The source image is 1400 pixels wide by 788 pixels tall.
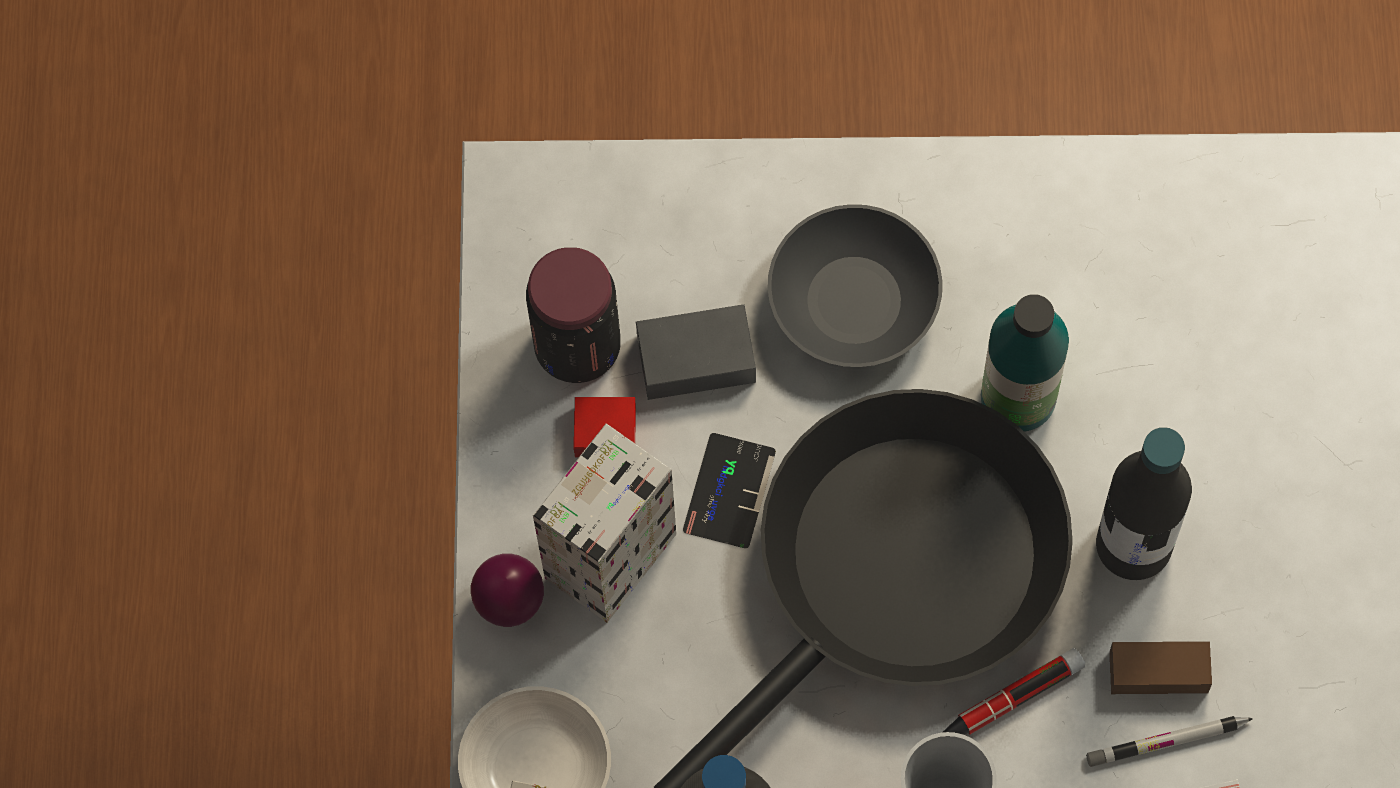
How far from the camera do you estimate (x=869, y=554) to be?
2904mm

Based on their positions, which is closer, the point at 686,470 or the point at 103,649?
the point at 686,470

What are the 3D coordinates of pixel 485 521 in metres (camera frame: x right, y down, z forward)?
(-0.168, 0.100, 2.922)

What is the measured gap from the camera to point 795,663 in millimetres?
2829

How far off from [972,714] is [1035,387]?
254mm

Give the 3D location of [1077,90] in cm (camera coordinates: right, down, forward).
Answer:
(40.5, -32.6, 399.9)

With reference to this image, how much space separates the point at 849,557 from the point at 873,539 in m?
0.024

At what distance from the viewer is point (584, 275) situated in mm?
2852

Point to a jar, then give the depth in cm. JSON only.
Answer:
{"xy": [573, 315], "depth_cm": 284.1}

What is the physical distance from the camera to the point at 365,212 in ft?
13.006

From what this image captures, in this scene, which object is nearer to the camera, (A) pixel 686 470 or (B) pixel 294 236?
(A) pixel 686 470

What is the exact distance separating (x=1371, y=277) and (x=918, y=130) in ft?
3.503

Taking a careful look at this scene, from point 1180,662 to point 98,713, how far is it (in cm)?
135.9

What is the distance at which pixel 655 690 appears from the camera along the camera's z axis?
287.3 cm

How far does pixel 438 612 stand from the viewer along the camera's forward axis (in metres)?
3.812

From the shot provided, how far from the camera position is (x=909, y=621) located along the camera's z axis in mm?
2885

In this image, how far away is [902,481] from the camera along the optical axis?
9.592 feet

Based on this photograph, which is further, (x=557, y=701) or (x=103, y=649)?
(x=103, y=649)
